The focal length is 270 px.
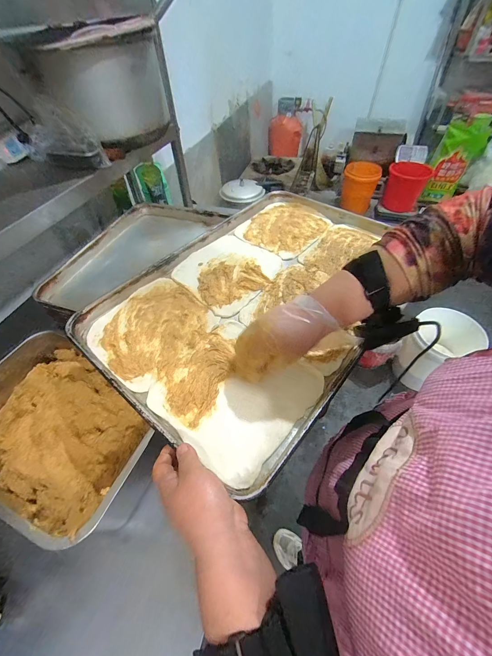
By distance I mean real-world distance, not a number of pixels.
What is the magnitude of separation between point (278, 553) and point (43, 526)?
950 millimetres

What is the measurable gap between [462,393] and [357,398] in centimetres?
128.8

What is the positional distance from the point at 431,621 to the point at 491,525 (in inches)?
2.67

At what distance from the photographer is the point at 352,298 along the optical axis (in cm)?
31.8

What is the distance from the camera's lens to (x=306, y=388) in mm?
378

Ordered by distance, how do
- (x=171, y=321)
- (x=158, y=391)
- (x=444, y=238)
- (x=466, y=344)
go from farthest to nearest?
(x=466, y=344)
(x=171, y=321)
(x=158, y=391)
(x=444, y=238)

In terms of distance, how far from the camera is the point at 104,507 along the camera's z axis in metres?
0.36

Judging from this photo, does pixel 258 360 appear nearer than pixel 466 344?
Yes

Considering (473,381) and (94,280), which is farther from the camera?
(94,280)

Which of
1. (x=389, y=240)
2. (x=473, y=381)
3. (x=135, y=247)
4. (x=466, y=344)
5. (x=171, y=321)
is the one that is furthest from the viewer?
(x=466, y=344)

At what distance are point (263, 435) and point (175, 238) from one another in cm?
56.5

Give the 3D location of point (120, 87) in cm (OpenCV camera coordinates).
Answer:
(-29.5, -56.3, 64.5)

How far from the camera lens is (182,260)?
570 mm

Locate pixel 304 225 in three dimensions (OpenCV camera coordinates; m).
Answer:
(0.136, -0.241, 0.638)

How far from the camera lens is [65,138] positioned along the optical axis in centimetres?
66.3

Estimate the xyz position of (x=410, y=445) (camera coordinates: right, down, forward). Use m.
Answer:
(0.145, 0.104, 0.237)

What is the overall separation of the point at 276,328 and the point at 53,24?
0.85 meters

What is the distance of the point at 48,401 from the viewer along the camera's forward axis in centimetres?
45.3

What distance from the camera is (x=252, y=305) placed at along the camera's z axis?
48.4 cm

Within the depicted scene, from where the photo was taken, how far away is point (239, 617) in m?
0.20

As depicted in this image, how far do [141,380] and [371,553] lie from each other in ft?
1.08

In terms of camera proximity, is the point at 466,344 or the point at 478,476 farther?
the point at 466,344

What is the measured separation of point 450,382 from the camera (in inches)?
9.52
